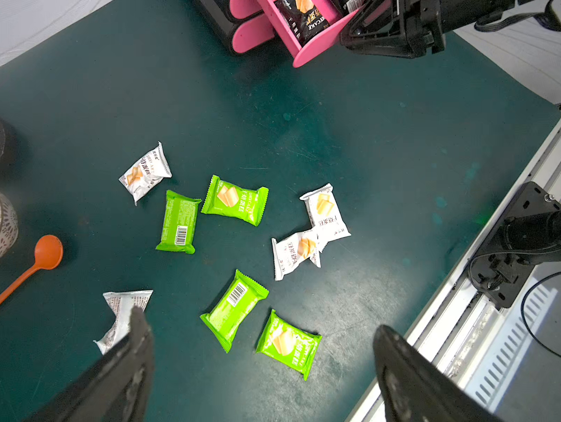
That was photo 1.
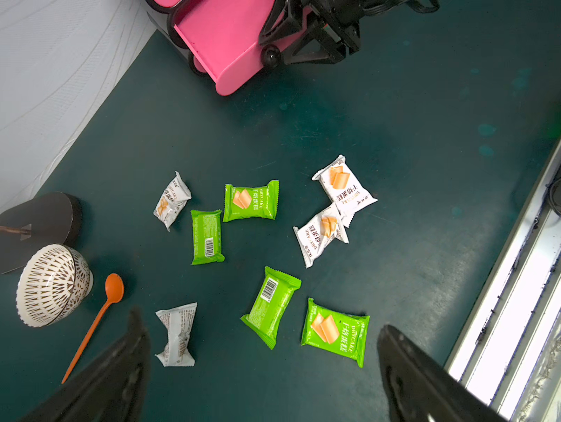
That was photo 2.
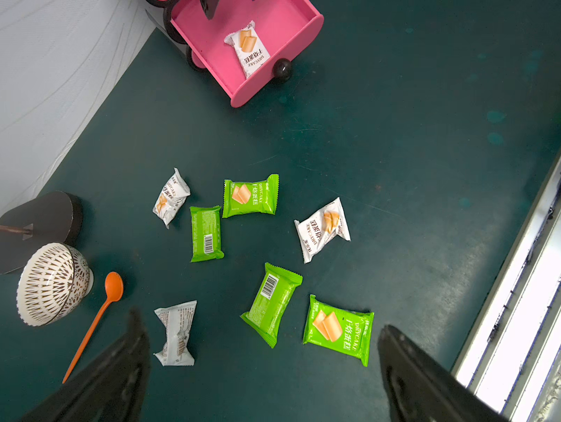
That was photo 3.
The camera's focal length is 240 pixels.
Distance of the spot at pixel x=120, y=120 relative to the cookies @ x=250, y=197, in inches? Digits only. 13.6
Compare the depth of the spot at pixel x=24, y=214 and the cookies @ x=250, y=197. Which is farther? spot at pixel x=24, y=214
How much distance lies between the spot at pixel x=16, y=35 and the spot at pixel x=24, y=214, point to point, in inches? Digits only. 11.4
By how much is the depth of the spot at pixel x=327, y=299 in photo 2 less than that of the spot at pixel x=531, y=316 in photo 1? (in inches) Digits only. 2.2
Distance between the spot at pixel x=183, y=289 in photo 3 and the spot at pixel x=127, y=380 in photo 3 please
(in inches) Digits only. 11.4
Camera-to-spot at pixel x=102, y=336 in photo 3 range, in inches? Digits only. 13.9
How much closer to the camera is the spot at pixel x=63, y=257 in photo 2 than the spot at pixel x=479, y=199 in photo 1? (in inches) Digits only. 2.3
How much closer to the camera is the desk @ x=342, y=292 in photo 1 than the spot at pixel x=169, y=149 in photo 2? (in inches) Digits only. 2.9
